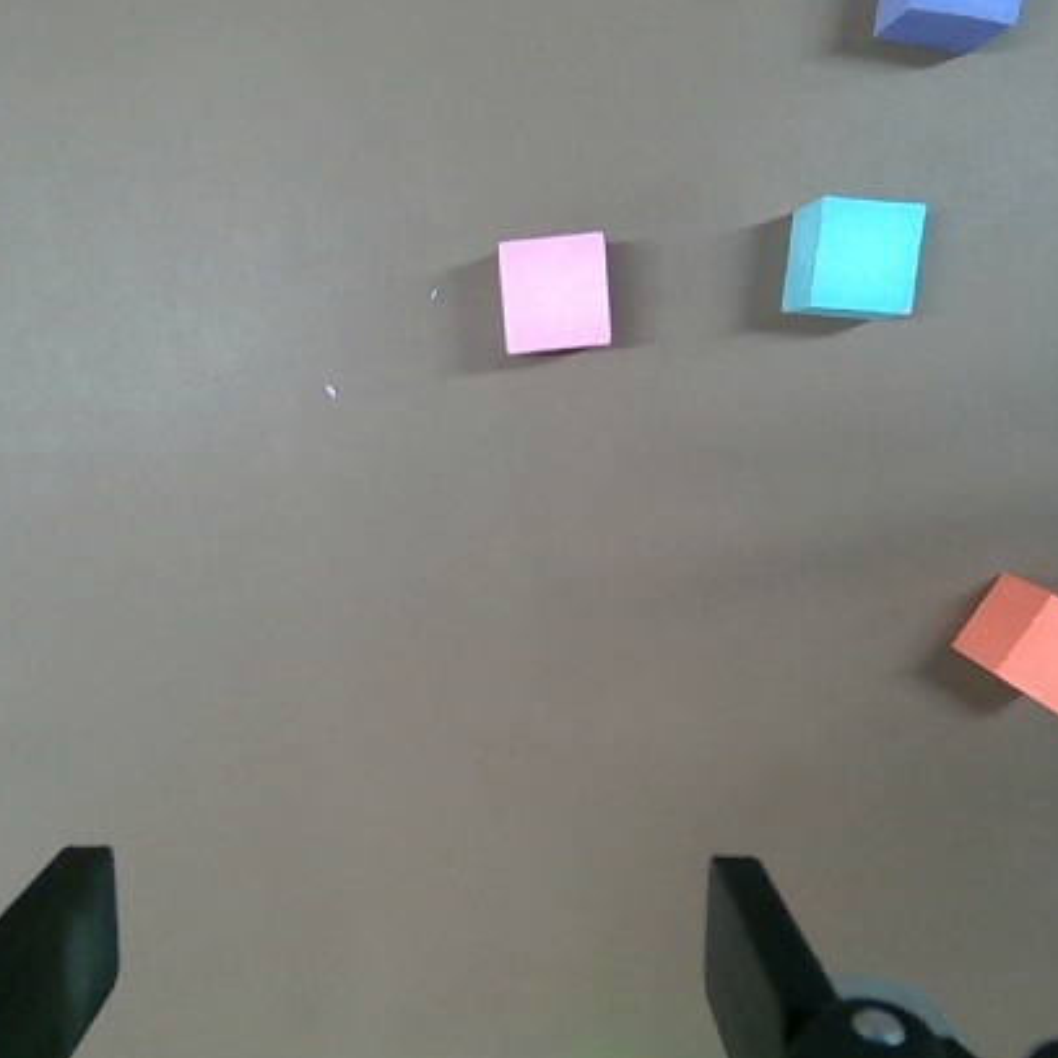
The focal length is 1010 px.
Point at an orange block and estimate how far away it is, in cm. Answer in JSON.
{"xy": [1025, 632], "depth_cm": 60.5}
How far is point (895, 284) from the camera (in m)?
0.568
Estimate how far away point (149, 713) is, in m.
0.682
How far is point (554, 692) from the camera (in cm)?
67.4
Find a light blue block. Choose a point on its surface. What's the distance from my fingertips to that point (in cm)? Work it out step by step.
Where the fingertips would meet: at (412, 906), depth ≈ 16.4 cm
Light blue block: at (851, 269), depth ≈ 56.7 cm
Ahead = object depth - fingertip depth = 56.7 - 16.4 = 40.3 cm
Right of the fingertips ≈ 22.2 cm
Down from the fingertips ≈ -20.7 cm
Straight-line distance = sqrt(ahead^2 + right^2 + down^2) = sqrt(40.3^2 + 22.2^2 + (-20.7)^2) = 50.5 cm
